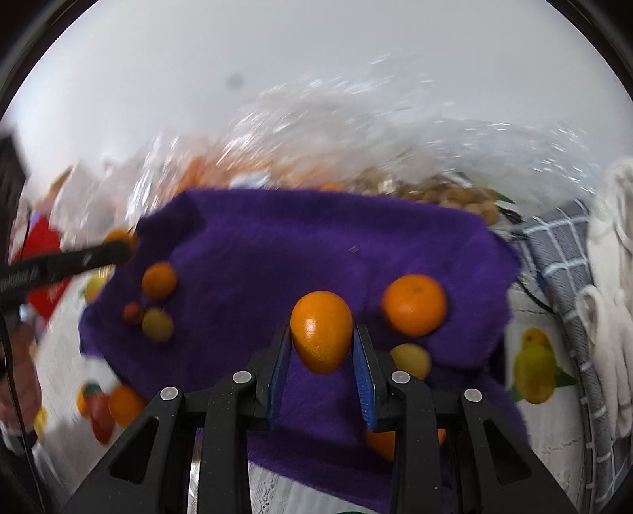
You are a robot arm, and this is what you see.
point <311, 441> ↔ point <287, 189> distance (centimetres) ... 20.8
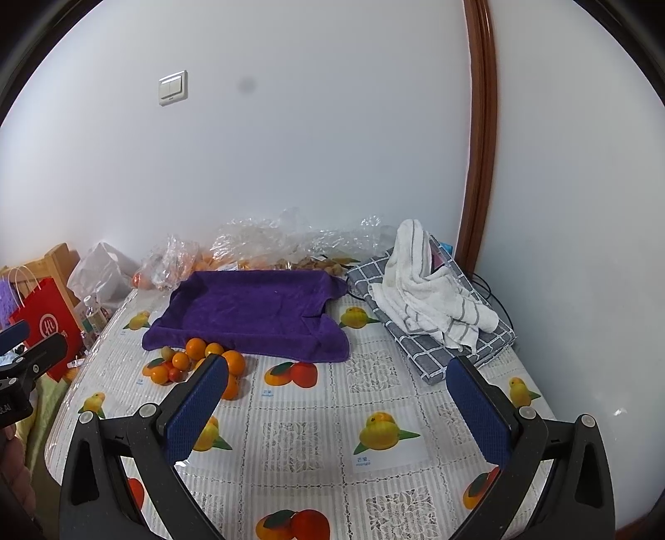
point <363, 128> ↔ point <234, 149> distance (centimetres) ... 31.3
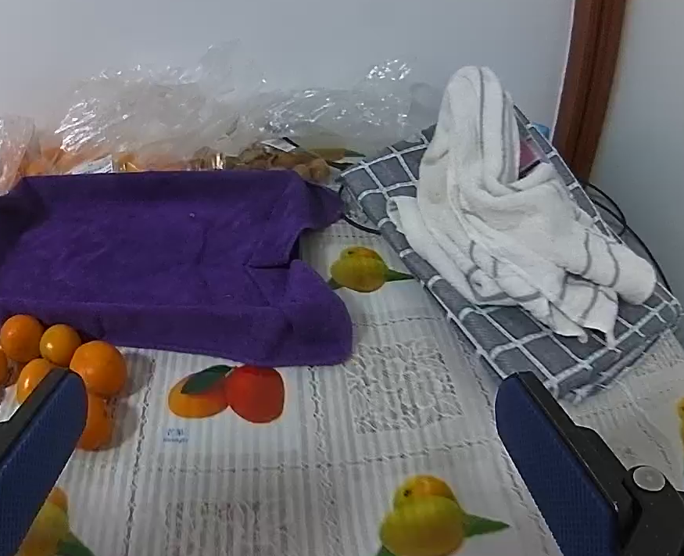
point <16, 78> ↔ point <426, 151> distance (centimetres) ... 53.8
